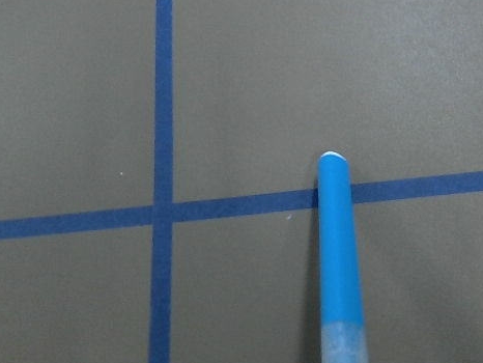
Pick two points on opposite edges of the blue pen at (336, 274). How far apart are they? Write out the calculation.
Actual size ≈ 1.5 cm
Endpoints: (320, 276), (358, 272)
Apparent size = √((358 − 320)² + (276 − 272)²) = 38 px
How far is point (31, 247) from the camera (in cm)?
24.6
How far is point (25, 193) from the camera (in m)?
0.26
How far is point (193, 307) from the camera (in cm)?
22.8
